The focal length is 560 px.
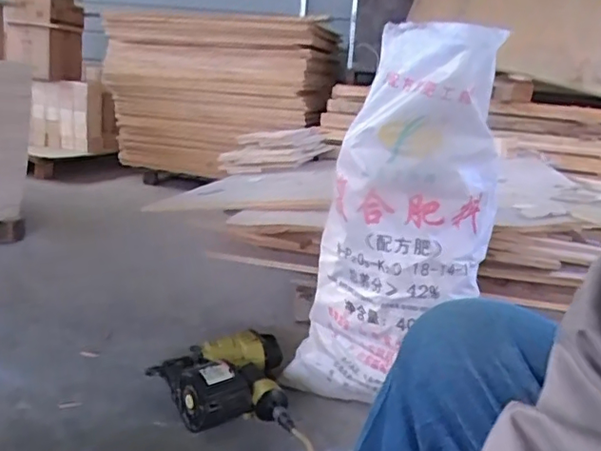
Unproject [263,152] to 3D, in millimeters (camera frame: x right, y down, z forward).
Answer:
(-148, -294, 2250)

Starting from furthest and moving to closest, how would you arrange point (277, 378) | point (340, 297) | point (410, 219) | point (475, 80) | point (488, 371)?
point (277, 378)
point (340, 297)
point (410, 219)
point (475, 80)
point (488, 371)

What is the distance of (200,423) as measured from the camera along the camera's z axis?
3.618 ft

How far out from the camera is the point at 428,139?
1.022 m

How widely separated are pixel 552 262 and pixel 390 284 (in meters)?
0.565

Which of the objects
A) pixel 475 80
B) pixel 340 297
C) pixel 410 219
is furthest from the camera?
pixel 340 297

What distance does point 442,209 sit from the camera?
107.3cm

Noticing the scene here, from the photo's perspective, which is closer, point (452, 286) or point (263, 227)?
point (452, 286)

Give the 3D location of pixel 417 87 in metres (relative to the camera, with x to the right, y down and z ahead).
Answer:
(0.210, -0.247, 0.995)

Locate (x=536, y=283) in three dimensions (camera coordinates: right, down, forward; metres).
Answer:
(0.598, 0.146, 1.408)

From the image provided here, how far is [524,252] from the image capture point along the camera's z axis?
1.409 metres

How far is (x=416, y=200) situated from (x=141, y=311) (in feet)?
3.448

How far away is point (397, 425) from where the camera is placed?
533 millimetres

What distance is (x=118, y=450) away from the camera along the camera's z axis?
107.9 centimetres

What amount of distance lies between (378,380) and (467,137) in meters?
0.530

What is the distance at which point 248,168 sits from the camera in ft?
7.259

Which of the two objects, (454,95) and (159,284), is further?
(159,284)

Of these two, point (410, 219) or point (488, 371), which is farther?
point (410, 219)

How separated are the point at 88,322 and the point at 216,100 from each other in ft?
4.964

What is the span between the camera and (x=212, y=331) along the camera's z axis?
165.3 cm

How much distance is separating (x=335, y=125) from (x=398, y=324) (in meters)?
1.694

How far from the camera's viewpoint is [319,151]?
8.023 ft

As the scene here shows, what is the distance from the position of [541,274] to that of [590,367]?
3.816ft
